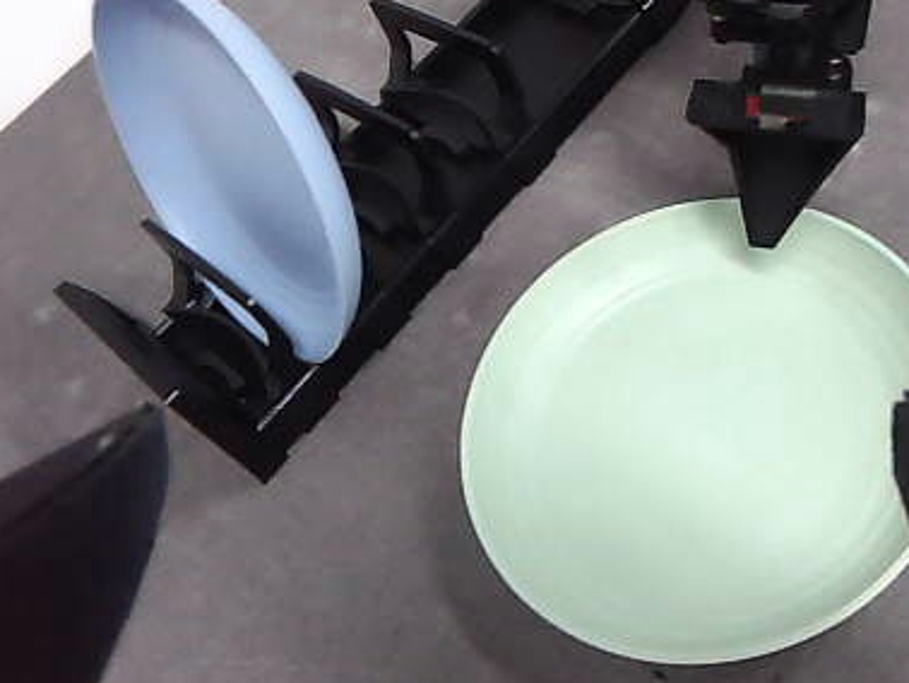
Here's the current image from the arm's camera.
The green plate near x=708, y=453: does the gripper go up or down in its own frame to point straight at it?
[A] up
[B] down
B

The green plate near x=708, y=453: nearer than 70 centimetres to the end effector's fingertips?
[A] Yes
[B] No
A

